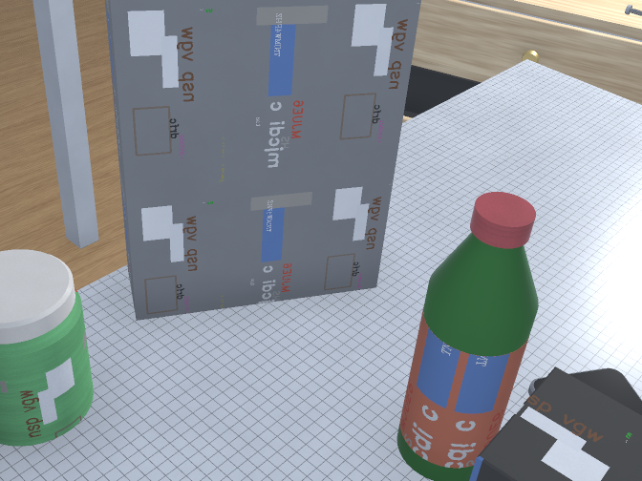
<question>Is the bottle at pixel column 470, row 342 more in the foreground than pixel column 329, row 119?</question>
<answer>yes</answer>
<question>In this picture, how far from the camera is the jar at pixel column 20, row 346? Reply in plain English.</question>
<answer>About 429 millimetres.</answer>
<question>Quick one: depth of pixel column 129, row 114? Reply in plain English.</question>
<answer>Roughly 471 millimetres.</answer>
<question>I wonder if pixel column 407, row 20 is further away from the camera than pixel column 591, row 75.</question>
<answer>no</answer>
<question>how far away is pixel column 583, row 461 from the camera in this shot
Reply in plain English.</question>
<answer>Roughly 293 millimetres from the viewpoint.</answer>
